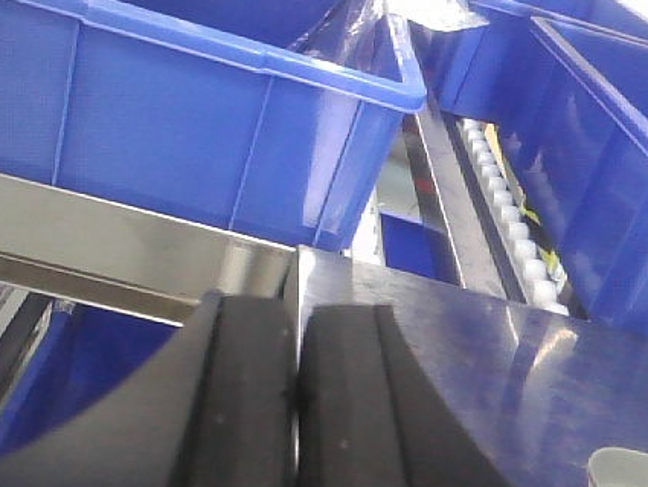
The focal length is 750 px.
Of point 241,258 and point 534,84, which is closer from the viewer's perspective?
point 241,258

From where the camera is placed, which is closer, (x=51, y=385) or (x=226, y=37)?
(x=226, y=37)

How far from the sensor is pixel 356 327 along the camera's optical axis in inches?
4.33

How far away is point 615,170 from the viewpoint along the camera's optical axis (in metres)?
0.652

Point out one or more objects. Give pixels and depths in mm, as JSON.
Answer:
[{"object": "shelf", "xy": [5, 225], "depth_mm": 584}]

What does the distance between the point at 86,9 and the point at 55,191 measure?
0.495ft

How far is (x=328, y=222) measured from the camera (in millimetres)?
594

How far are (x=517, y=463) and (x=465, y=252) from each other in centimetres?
28.5

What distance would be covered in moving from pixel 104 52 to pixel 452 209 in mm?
381

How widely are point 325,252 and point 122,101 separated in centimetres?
19.0

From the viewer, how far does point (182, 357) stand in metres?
0.097

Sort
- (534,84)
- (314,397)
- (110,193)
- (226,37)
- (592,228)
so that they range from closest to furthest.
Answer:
(314,397) → (226,37) → (110,193) → (592,228) → (534,84)

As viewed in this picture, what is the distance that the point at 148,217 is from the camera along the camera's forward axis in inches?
22.77

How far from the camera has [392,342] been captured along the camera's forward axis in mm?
107

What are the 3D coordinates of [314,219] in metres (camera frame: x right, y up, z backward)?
(-0.007, 0.019, -0.591)

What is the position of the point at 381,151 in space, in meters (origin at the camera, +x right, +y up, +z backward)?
(0.044, 0.068, -0.558)

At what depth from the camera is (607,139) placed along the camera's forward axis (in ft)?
2.205

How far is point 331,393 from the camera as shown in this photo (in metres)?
0.094
